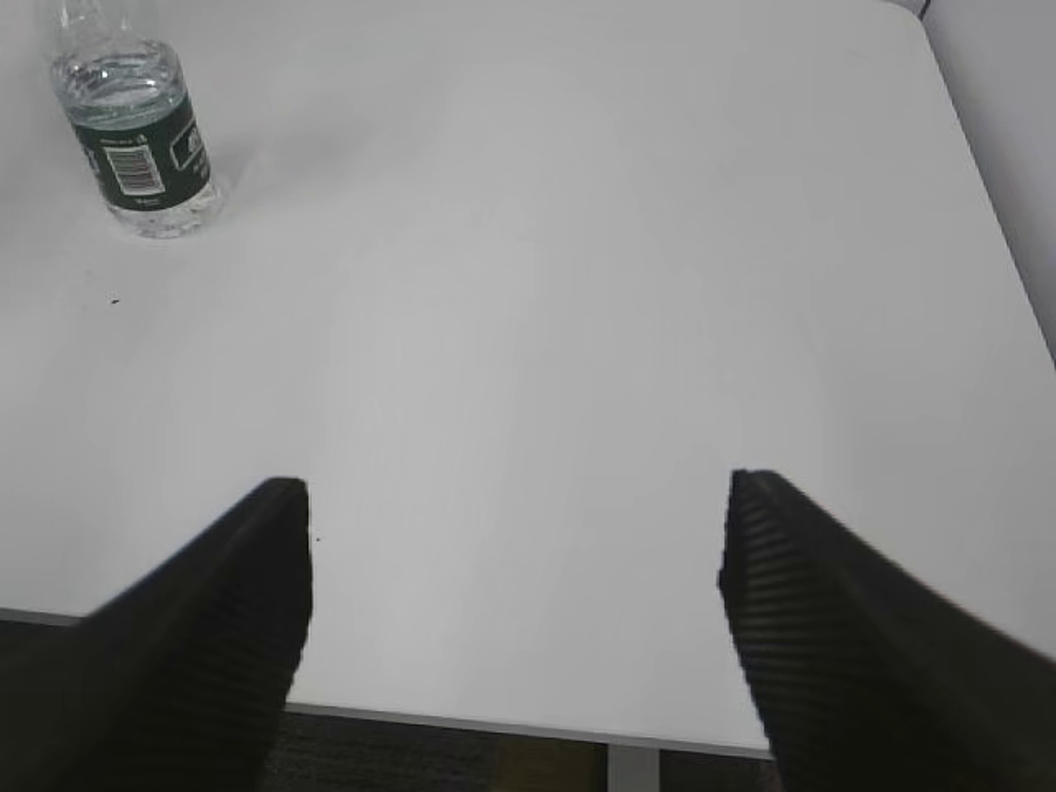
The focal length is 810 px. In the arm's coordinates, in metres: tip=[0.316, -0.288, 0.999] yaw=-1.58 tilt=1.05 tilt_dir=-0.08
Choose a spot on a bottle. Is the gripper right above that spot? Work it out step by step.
Bottle: at (119, 86)
Going straight down, the gripper lands at: (447, 788)
Offset right in the image ≈ -0.166 m
Offset up in the image ≈ 0.281 m
Image right, in the arm's axes = (cos(yaw), sin(yaw)) = (cos(-1.58), sin(-1.58)) = (-0.009, -1.000)
Image up, in the arm's axes = (-sin(yaw), cos(yaw)) = (1.000, -0.009)
Move = offset right × image right + offset up × image up = -0.166 × (-0.009, -1.000) + 0.281 × (1.000, -0.009) = (0.282, 0.163) m
Goal = tip + move = (0.316, -0.288) + (0.282, 0.163) = (0.598, -0.125) m
Distance to move = √(0.282² + 0.163²) = 0.326 m
Lined up (within 0.02 m)? 0.326 ≥ 0.02, so no
